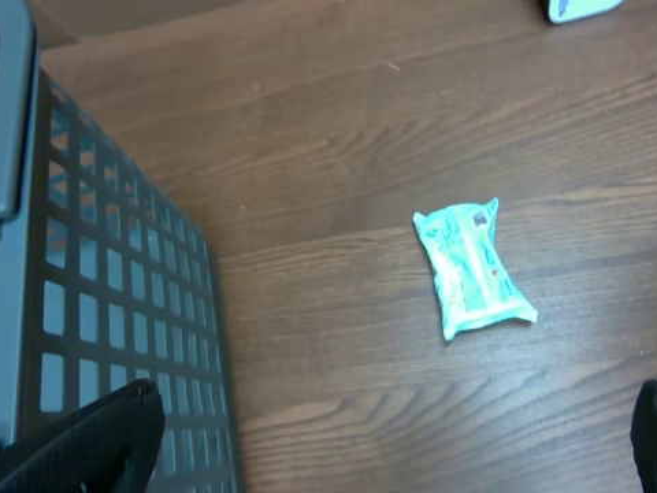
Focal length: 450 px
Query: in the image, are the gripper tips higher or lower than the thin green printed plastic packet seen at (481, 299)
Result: lower
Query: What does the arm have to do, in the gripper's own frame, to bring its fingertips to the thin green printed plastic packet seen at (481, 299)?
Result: 0.080 m right, 0.141 m down, 0.261 m forward
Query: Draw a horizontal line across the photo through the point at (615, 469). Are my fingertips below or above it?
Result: above
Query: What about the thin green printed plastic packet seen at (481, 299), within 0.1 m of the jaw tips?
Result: no
